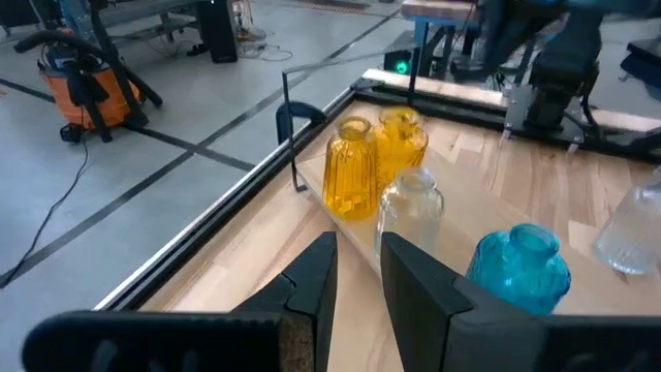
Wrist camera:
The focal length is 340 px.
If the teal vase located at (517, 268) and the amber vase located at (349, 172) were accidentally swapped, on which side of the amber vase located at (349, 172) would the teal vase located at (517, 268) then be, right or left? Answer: left
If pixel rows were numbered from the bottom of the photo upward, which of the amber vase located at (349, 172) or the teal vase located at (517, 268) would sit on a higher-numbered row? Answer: the amber vase
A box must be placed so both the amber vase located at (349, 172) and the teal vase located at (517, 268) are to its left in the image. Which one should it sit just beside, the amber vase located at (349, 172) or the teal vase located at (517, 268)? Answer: the teal vase
